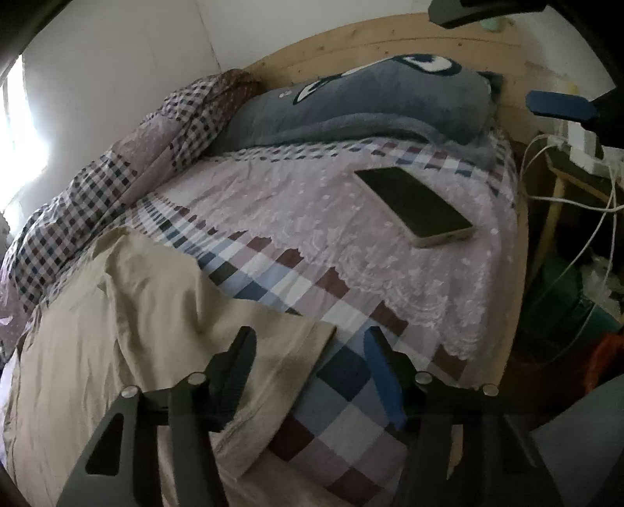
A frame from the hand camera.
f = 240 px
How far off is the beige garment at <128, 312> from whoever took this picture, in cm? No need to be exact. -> 18cm
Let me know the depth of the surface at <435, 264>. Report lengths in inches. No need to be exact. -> 6in
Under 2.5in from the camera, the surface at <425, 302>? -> nope
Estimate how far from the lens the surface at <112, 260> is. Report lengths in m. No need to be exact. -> 0.31m
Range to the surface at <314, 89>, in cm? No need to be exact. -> 48cm
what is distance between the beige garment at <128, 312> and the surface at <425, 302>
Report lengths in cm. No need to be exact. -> 25cm
